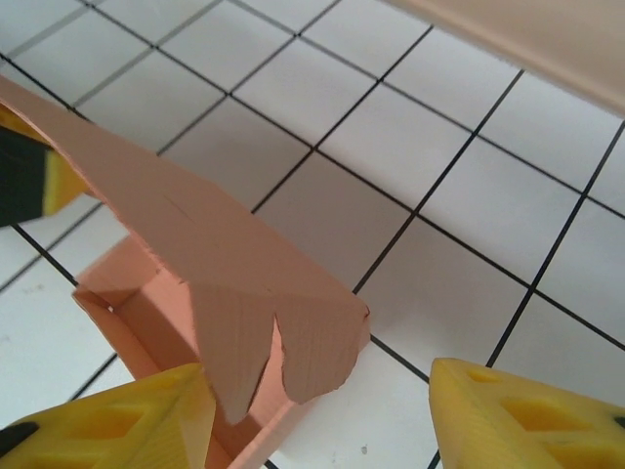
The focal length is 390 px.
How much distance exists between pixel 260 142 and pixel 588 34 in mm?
307

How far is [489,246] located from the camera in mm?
290

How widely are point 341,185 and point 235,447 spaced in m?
0.200

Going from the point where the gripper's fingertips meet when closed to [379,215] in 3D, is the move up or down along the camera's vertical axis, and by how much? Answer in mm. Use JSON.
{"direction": "up", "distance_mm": 52}

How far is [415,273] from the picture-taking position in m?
0.282

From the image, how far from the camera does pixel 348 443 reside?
235 millimetres

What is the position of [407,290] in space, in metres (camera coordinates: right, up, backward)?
(0.068, -0.037, -0.276)

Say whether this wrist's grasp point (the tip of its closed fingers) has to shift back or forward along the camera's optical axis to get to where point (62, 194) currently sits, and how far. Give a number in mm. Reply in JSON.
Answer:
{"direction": "forward", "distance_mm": 86}

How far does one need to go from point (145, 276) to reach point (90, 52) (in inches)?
9.98

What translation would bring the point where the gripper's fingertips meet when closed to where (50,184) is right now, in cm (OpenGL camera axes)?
(-12.0, 5.9, -7.9)

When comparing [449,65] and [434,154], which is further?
[449,65]

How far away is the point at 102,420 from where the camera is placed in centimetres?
7.1

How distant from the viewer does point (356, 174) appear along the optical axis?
0.317 meters

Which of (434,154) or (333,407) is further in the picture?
(434,154)

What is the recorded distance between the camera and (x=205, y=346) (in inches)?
3.44

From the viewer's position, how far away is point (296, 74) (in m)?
0.363

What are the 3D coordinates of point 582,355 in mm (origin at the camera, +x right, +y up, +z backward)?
(182, -79, -258)

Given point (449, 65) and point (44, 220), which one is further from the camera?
point (449, 65)

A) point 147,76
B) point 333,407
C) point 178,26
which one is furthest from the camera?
point 178,26

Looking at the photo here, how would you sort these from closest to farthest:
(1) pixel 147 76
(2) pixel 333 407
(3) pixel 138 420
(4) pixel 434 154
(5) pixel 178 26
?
(3) pixel 138 420 < (2) pixel 333 407 < (4) pixel 434 154 < (1) pixel 147 76 < (5) pixel 178 26

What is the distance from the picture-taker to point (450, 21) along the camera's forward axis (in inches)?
15.55

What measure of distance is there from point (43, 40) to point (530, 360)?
514mm

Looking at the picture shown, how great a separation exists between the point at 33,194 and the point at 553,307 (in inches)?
12.57

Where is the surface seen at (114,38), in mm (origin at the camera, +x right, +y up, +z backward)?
(-198, 200, -383)

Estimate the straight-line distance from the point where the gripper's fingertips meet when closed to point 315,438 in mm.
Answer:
168

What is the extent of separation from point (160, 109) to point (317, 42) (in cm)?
16.6

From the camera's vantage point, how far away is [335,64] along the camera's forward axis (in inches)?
14.51
